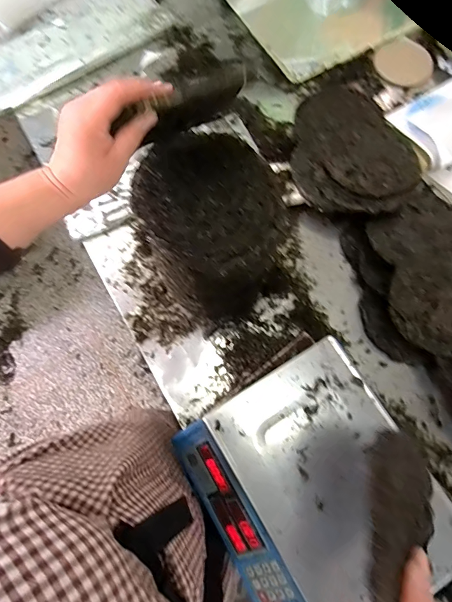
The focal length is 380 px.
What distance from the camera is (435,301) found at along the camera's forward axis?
691mm

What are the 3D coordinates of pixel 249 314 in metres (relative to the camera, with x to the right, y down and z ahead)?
(0.048, 0.027, 0.787)

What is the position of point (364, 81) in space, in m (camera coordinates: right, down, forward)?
(0.344, -0.546, 0.947)

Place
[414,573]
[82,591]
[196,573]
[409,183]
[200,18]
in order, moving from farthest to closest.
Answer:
[200,18], [409,183], [196,573], [414,573], [82,591]

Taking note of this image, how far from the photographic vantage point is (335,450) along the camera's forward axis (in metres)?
0.535

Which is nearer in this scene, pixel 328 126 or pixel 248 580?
pixel 248 580

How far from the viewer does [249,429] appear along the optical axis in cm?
53.8

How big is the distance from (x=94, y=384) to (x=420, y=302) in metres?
1.138

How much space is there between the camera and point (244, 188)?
0.535m

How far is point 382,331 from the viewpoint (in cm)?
74.3

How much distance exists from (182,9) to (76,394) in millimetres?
1262

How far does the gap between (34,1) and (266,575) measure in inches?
54.75

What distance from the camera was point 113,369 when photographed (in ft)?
4.633

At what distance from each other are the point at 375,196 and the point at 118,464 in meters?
0.639

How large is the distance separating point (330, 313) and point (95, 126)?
0.579 m

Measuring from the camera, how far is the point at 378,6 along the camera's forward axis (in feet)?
3.514

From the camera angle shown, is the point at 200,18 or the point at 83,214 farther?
the point at 200,18

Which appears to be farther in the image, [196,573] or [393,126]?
[393,126]

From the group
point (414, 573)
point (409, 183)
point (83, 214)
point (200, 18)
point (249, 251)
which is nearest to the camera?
point (414, 573)

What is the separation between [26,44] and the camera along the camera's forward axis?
97.6cm

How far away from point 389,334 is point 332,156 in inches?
15.01

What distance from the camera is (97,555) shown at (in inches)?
8.92

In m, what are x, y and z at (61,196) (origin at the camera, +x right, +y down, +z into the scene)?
(-0.166, -0.106, 0.384)
